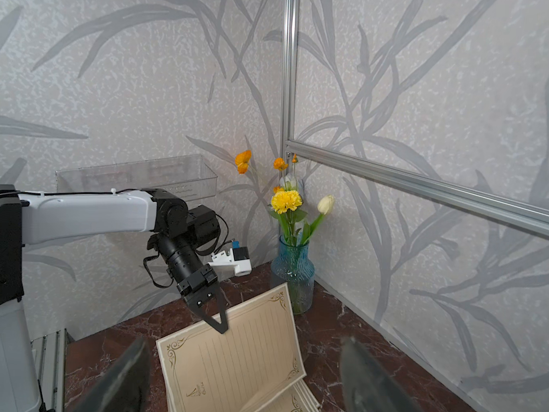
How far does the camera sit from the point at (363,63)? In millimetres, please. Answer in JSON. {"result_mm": 645}
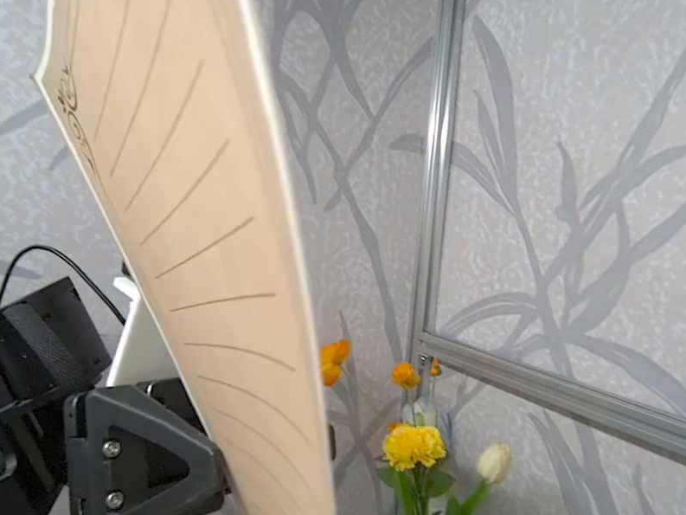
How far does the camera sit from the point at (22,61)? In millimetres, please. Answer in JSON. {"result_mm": 669}
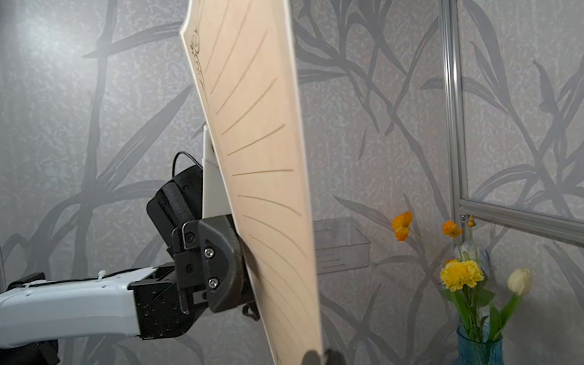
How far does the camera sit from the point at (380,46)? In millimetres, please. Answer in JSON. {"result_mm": 800}
